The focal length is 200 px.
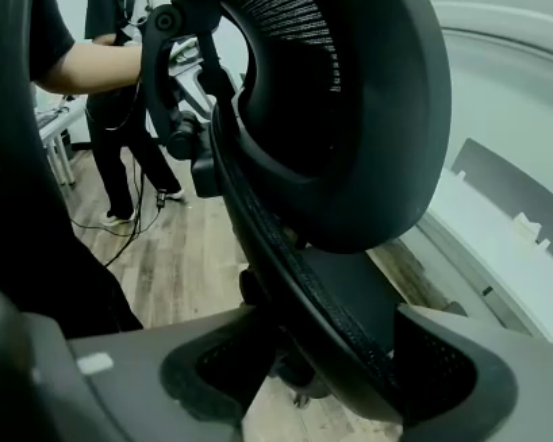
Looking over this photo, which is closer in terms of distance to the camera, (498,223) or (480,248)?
(480,248)

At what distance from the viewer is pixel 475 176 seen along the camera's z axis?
0.79 m

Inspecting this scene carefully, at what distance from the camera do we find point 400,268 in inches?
52.16

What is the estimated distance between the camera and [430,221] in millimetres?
638

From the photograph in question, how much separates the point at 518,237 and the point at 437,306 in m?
0.77

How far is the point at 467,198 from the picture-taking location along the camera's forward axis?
72.6 centimetres

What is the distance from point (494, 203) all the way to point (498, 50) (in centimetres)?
108.5

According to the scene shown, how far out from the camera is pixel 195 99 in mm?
322

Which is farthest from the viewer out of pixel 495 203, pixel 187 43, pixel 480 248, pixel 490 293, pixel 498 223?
pixel 490 293

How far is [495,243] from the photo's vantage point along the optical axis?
0.48 metres

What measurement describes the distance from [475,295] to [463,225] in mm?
1007

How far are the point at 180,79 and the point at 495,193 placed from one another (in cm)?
138.0

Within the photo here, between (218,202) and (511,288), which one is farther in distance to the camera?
(218,202)

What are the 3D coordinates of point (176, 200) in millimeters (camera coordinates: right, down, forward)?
(-800, -152, 1637)

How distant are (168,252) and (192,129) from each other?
45.04 inches

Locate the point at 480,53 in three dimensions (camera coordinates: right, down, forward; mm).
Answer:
(1300, -1182, 674)

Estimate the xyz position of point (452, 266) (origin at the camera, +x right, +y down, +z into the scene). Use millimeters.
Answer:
(1350, 396, 1207)

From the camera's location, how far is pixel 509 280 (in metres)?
0.36

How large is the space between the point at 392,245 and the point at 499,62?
1606 mm

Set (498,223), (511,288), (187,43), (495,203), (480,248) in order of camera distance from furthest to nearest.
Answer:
1. (495,203)
2. (498,223)
3. (480,248)
4. (511,288)
5. (187,43)

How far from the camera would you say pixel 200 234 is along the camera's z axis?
4.633ft

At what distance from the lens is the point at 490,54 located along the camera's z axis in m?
0.61
